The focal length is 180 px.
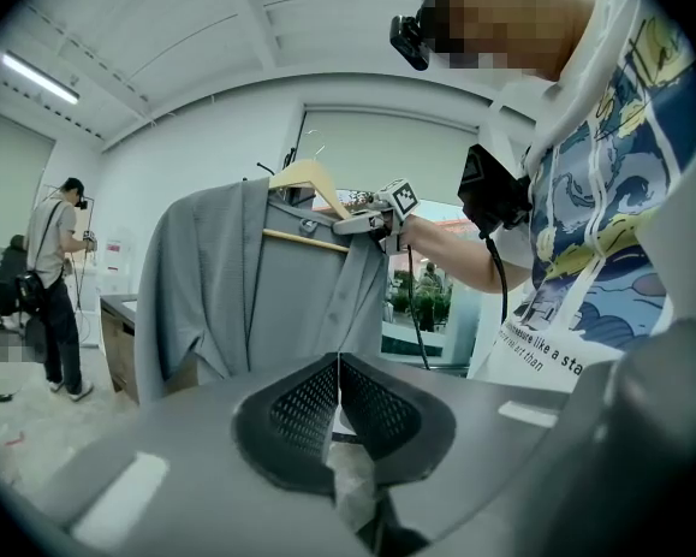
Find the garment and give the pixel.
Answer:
[256, 300]

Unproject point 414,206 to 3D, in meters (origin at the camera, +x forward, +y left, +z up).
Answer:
(0.367, -0.145, 0.156)

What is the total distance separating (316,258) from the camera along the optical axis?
355mm

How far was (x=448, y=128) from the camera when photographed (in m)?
1.17

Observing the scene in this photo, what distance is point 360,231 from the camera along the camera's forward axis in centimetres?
36.2

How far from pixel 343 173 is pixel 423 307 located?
1.19 metres

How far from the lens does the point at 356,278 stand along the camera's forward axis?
38.7 cm

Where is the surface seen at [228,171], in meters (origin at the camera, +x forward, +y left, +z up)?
(1.102, 0.914, 0.818)

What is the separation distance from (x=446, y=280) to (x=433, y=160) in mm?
956

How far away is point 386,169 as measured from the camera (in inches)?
47.65

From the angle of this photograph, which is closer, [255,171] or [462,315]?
[255,171]

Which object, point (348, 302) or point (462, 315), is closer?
point (348, 302)

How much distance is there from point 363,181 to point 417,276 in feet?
2.70

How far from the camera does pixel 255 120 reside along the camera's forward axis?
42.70 inches

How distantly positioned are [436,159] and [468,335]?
1.46 meters

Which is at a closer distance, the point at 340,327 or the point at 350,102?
the point at 340,327

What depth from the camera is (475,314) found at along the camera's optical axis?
1.36 meters

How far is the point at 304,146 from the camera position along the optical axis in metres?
1.24
